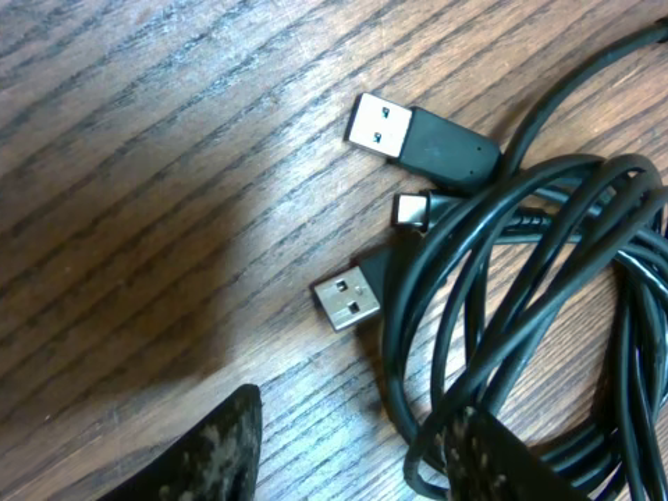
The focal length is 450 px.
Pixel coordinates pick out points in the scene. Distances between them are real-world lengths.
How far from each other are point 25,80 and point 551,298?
0.106m

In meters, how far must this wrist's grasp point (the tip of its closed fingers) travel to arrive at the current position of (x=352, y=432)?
0.033

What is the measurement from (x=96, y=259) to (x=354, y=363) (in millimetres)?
66

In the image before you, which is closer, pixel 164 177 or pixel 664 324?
pixel 164 177

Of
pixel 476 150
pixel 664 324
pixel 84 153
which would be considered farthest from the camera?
pixel 664 324

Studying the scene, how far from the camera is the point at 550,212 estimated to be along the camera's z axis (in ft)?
0.429

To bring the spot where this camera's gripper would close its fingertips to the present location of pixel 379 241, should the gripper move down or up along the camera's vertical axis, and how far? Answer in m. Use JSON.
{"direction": "up", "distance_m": 0.036}

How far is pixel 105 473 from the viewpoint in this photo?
0.344 ft

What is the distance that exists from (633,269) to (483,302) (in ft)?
0.175

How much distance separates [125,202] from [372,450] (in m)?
0.091

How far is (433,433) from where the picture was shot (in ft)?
0.314

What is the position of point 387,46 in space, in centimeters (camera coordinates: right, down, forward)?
(1.3, -4.8, 10.6)

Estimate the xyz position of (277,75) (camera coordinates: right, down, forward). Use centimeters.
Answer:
(-1.2, -3.8, 10.0)

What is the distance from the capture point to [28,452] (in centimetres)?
9.9

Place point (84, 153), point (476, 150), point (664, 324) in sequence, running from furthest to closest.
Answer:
1. point (664, 324)
2. point (476, 150)
3. point (84, 153)

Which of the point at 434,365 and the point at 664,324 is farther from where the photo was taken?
the point at 664,324

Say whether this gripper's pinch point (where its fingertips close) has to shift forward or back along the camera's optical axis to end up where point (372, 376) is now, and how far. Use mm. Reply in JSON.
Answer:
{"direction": "forward", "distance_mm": 28}

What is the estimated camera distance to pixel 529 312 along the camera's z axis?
3.34 inches

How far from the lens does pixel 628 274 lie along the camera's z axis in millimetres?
142

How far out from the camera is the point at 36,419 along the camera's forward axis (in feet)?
0.322

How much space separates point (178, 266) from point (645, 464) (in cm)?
16.3

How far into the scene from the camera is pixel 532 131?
118 millimetres

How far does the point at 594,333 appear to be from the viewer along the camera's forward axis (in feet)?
0.485

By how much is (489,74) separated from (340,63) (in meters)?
0.041

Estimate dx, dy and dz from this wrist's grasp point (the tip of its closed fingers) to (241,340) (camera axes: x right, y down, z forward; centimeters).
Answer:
(-2.7, -1.3, 1.4)

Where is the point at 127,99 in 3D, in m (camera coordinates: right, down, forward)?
(-0.041, -0.030, 0.092)
